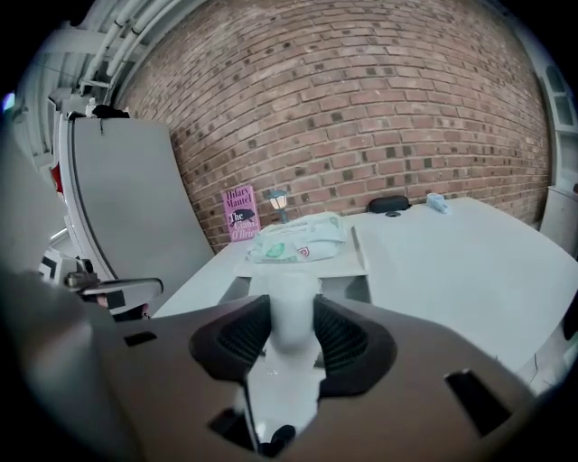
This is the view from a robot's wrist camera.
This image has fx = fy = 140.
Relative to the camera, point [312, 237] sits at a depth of 214 mm.
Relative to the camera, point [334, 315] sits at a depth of 76 mm.
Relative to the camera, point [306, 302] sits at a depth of 102 mm.
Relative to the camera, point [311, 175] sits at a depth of 539 mm.
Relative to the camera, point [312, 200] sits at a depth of 582 mm.
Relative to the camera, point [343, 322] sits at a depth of 68 mm.
